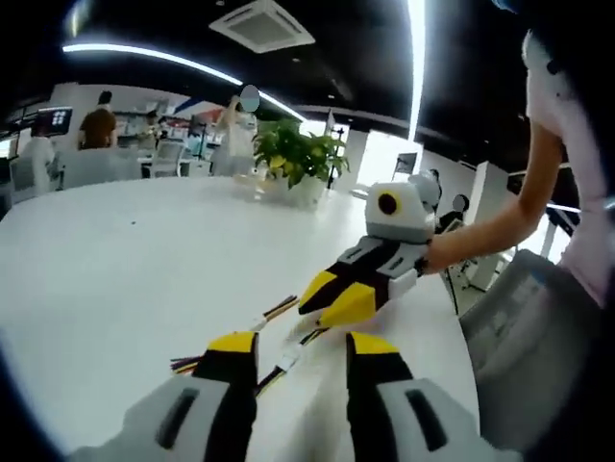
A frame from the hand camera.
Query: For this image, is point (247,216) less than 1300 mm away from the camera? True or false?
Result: true
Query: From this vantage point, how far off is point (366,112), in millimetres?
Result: 4214 mm
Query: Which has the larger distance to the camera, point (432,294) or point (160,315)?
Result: point (432,294)
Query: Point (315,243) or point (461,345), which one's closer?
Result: point (461,345)
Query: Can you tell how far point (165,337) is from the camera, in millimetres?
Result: 130 mm
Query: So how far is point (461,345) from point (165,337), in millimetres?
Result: 349 mm
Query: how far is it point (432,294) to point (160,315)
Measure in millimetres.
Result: 425 mm
